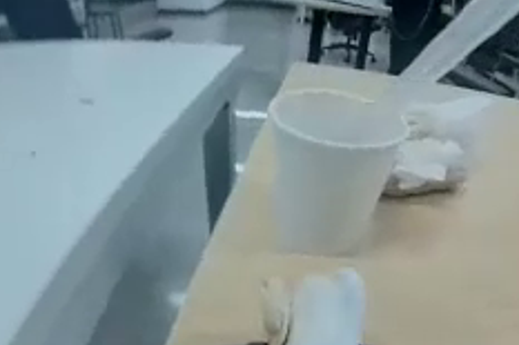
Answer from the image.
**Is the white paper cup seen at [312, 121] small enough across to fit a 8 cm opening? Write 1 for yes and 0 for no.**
1

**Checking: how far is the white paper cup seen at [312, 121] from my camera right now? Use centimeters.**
19.7

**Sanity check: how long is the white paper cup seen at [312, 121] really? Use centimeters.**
9.5

